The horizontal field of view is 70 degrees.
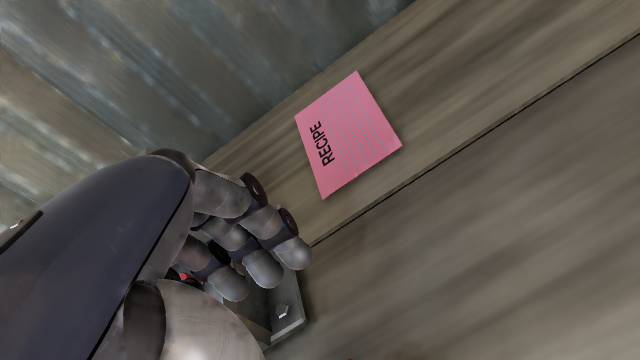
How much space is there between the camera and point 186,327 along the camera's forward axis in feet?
0.305

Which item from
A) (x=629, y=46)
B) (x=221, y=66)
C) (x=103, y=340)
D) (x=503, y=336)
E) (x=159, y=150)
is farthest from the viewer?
(x=221, y=66)

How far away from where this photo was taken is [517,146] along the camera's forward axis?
0.960 feet

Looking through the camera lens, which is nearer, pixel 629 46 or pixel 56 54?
pixel 629 46

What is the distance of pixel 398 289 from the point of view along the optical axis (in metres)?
0.283

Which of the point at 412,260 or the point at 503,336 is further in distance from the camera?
the point at 412,260

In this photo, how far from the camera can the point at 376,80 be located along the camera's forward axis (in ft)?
1.380

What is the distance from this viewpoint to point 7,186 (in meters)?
0.536

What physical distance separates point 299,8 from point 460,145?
0.798 ft

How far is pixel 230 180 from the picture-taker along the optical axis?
6.60 inches

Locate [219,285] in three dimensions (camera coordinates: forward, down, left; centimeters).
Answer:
(20.7, 4.7, 4.5)

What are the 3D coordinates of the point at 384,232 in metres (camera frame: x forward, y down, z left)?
(0.315, 0.036, -0.044)

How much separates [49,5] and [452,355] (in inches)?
17.65

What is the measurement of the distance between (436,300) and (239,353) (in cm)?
18.7

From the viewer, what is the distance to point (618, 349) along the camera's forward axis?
0.665ft

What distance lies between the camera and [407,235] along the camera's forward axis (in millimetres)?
303

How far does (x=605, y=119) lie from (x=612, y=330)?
12.5 cm

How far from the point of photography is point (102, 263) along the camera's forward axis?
8.9cm

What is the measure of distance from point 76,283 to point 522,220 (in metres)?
0.240

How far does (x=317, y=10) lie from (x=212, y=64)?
0.412ft

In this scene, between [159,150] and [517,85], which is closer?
[159,150]

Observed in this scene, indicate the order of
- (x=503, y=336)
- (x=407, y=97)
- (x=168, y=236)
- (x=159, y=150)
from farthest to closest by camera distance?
(x=407, y=97)
(x=503, y=336)
(x=159, y=150)
(x=168, y=236)

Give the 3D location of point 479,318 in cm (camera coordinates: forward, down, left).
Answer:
(24.5, 7.4, -8.5)
